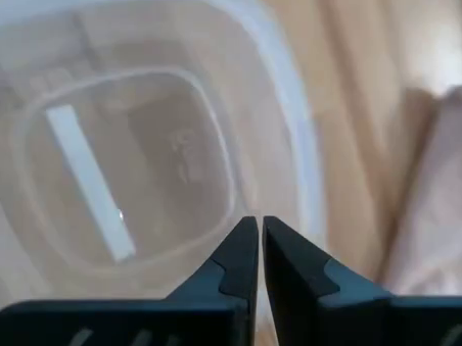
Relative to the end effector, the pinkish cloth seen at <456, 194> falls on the right.
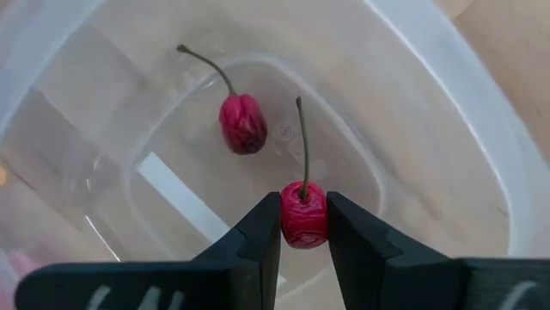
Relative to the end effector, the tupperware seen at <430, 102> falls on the right.
